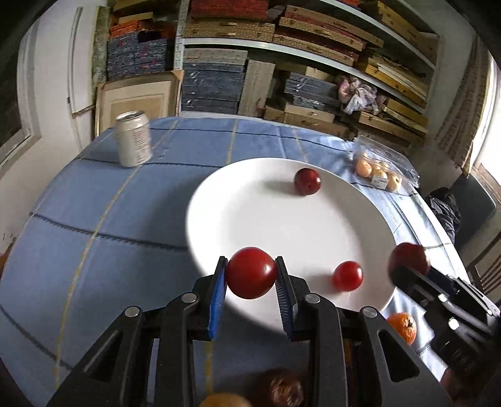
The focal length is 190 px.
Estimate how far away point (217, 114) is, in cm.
112.4
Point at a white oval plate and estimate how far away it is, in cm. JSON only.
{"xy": [249, 202], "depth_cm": 24.8}
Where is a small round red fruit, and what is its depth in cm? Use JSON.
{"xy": [251, 269], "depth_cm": 10.3}
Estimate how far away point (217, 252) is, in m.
0.18
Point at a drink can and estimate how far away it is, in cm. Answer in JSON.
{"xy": [133, 136], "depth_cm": 24.4}
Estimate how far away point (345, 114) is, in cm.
108.2
